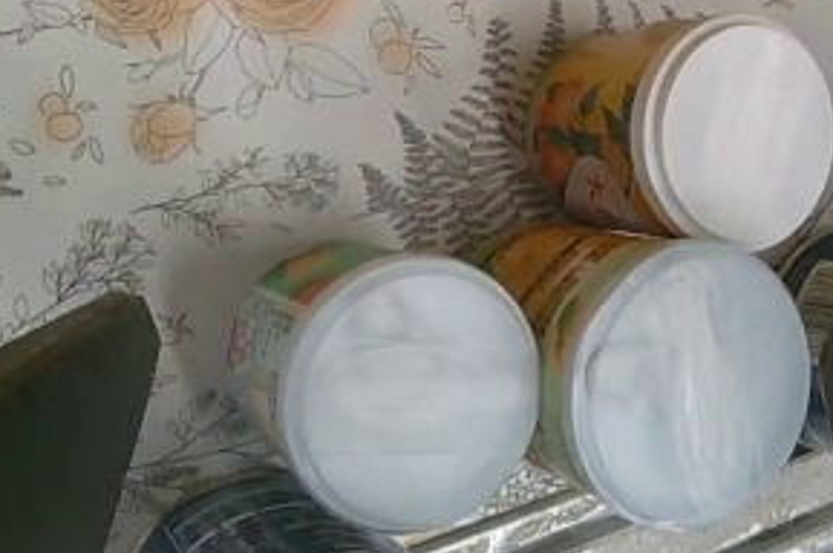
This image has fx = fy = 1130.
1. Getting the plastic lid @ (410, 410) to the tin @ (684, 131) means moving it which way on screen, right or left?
Right.
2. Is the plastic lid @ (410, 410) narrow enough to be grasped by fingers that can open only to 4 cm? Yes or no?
No.
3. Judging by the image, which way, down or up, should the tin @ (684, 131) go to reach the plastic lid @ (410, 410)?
Down.
